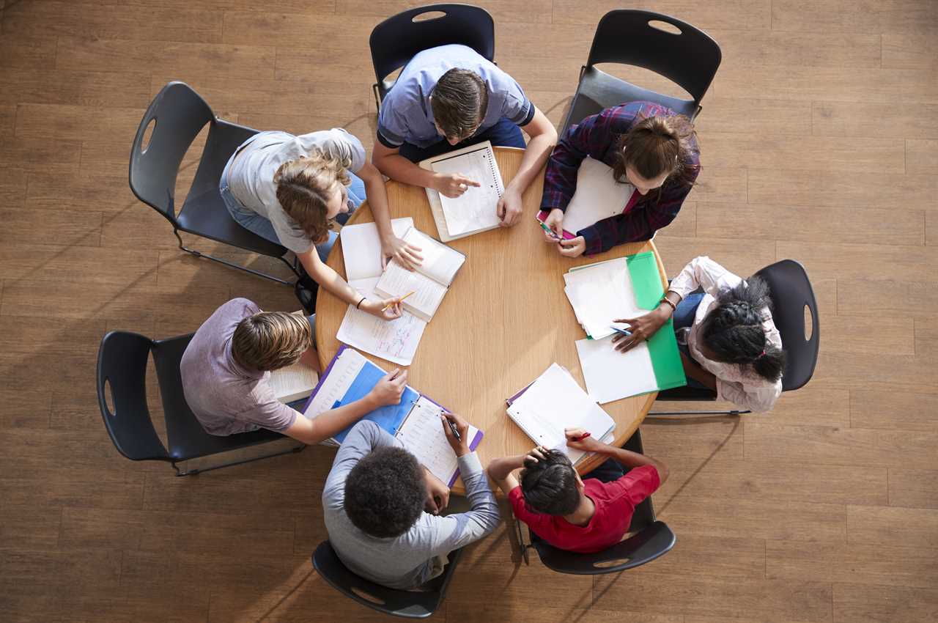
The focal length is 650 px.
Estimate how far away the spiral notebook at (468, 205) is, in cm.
222.1
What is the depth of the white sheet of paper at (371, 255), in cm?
219.7
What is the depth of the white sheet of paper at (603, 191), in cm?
222.7
